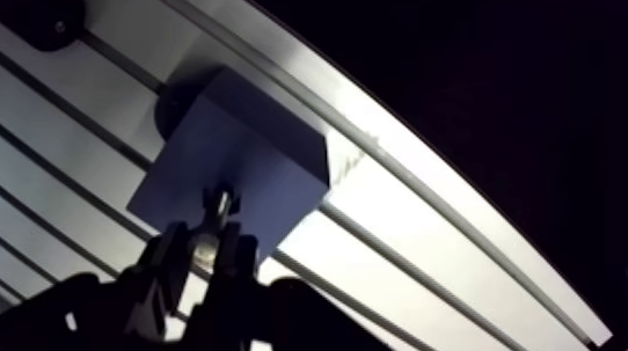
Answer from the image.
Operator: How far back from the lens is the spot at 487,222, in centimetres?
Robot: 29.5 cm from the camera.
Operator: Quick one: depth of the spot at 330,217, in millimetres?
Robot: 297 mm from the camera.
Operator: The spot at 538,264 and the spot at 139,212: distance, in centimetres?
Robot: It's about 28.7 cm.
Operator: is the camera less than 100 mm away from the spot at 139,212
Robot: no
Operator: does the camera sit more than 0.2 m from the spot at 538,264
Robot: yes
